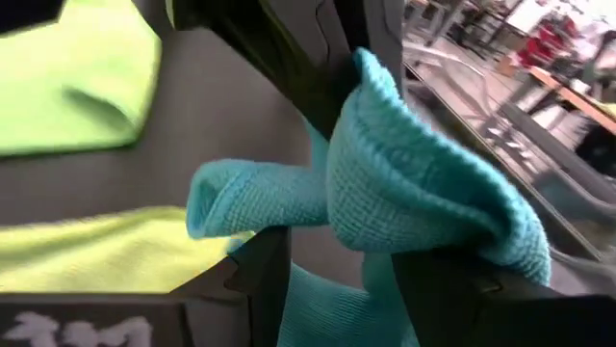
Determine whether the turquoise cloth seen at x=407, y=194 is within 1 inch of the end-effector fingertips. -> No.
